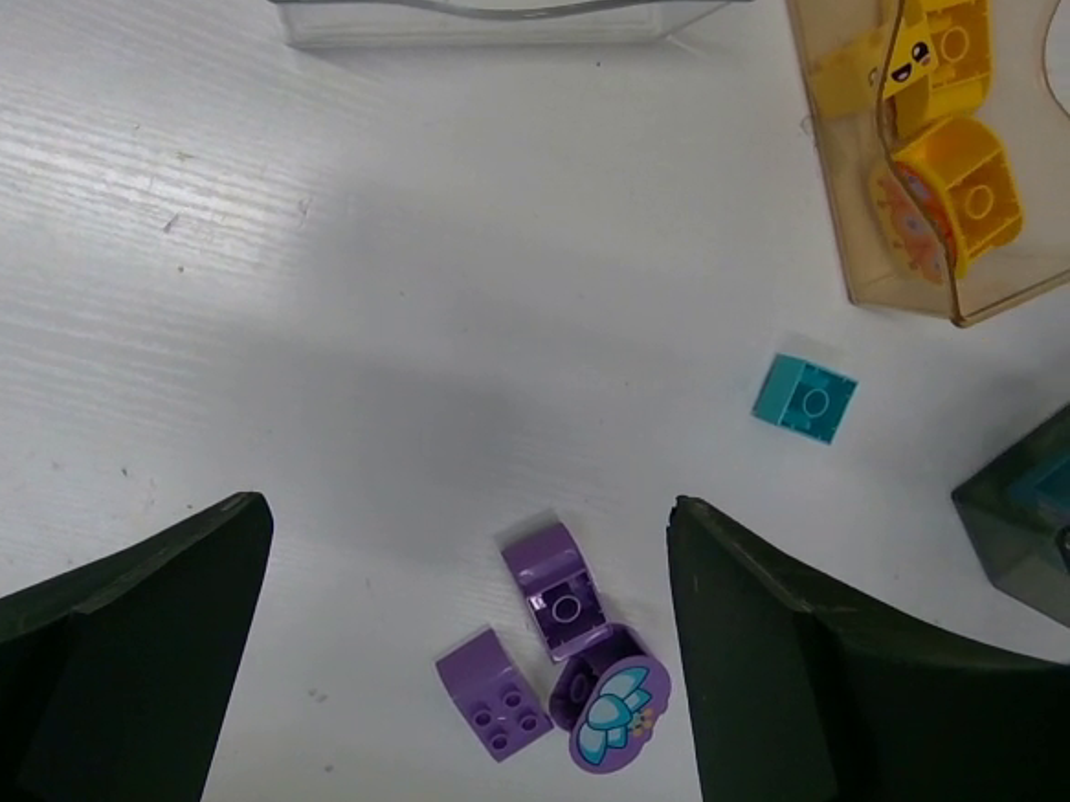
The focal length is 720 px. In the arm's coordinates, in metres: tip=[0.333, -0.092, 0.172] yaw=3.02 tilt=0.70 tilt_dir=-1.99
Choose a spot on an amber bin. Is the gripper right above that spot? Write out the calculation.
Amber bin: pixel (1023, 261)
Where the gripper would land: (378, 393)
Error right in the image ~ 0.268 m
Error up in the image ~ 0.056 m
Image right, in the arm's axes = (cos(yaw), sin(yaw)) = (cos(3.02), sin(3.02)) = (-0.993, 0.121)
Image up, in the arm's axes = (-sin(yaw), cos(yaw)) = (-0.121, -0.993)
Move = error right * image right + error up * image up = 0.268 * (-0.993, 0.121) + 0.056 * (-0.121, -0.993) = (-0.273, -0.023) m
Goal = tip + move = (0.333, -0.092) + (-0.273, -0.023) = (0.060, -0.115) m
Length of the move = sqrt((-0.273)**2 + (-0.023)**2) = 0.274 m
Lined up (within 0.02 m)? 0.274 >= 0.02, so no
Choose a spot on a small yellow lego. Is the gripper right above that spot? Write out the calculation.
Small yellow lego: pixel (843, 81)
Where the gripper would land: (378, 393)
Error right in the image ~ 0.185 m
Error up in the image ~ 0.126 m
Image right, in the arm's axes = (cos(yaw), sin(yaw)) = (cos(3.02), sin(3.02)) = (-0.993, 0.121)
Image up, in the arm's axes = (-sin(yaw), cos(yaw)) = (-0.121, -0.993)
Move = error right * image right + error up * image up = 0.185 * (-0.993, 0.121) + 0.126 * (-0.121, -0.993) = (-0.199, -0.103) m
Goal = tip + move = (0.333, -0.092) + (-0.199, -0.103) = (0.134, -0.195) m
Length of the move = sqrt((-0.199)**2 + (-0.103)**2) = 0.224 m
Lined up (within 0.02 m)? 0.224 >= 0.02, so no
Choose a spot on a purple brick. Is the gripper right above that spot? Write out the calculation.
Purple brick: pixel (496, 701)
Where the gripper would land: (378, 393)
Error right in the image ~ 0.048 m
Error up in the image ~ -0.141 m
Image right, in the arm's axes = (cos(yaw), sin(yaw)) = (cos(3.02), sin(3.02)) = (-0.993, 0.121)
Image up, in the arm's axes = (-sin(yaw), cos(yaw)) = (-0.121, -0.993)
Move = error right * image right + error up * image up = 0.048 * (-0.993, 0.121) + (-0.141) * (-0.121, -0.993) = (-0.031, 0.146) m
Goal = tip + move = (0.333, -0.092) + (-0.031, 0.146) = (0.302, 0.054) m
Length of the move = sqrt((-0.031)**2 + 0.146**2) = 0.149 m
Lined up (within 0.02 m)? 0.149 >= 0.02, so no
